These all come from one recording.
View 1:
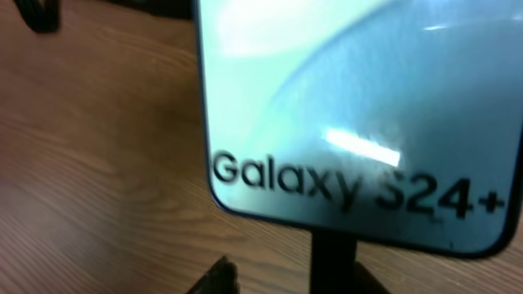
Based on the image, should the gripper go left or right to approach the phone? right
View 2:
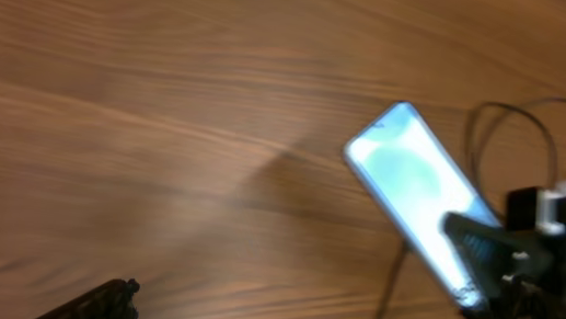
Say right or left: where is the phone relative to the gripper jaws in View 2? right
